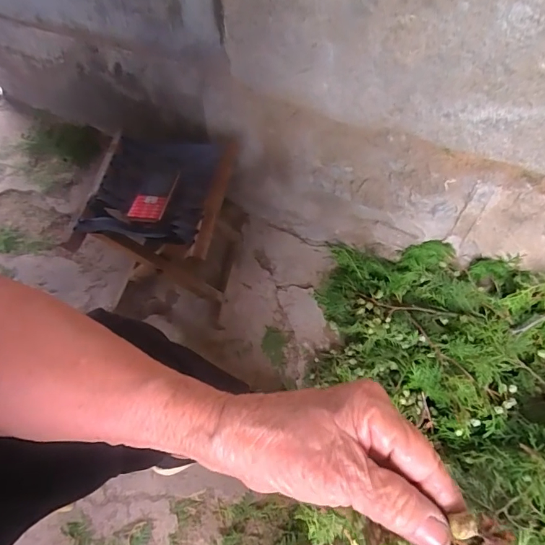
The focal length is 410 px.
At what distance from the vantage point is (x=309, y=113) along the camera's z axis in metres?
0.789

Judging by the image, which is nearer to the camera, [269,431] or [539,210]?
[269,431]

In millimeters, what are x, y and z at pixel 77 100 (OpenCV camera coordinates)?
(-513, -453, 1084)

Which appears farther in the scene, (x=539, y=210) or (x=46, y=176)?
(x=46, y=176)

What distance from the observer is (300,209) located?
939 mm

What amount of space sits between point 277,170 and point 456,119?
0.377 meters

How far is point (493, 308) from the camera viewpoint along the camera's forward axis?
2.434ft

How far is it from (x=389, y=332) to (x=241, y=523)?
398 millimetres

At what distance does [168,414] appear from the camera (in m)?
0.224

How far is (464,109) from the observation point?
25.97 inches

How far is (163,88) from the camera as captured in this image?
0.940 meters

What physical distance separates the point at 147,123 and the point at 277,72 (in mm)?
416

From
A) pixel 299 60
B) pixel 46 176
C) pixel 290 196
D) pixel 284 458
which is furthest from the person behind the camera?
pixel 46 176

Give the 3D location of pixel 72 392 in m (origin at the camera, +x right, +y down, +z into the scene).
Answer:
(-0.114, 0.068, 0.234)

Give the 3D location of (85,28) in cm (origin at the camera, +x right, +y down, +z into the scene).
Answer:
(-42.1, -54.9, 92.6)

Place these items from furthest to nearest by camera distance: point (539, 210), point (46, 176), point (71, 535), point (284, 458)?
1. point (46, 176)
2. point (539, 210)
3. point (71, 535)
4. point (284, 458)

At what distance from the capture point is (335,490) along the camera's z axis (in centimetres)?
19.1

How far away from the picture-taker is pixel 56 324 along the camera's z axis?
0.251 metres

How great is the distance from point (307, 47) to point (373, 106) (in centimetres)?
15.5

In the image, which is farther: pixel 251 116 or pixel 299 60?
pixel 251 116

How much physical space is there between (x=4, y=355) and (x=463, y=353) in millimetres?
675

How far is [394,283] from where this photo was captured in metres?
0.814

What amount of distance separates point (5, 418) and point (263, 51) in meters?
0.745
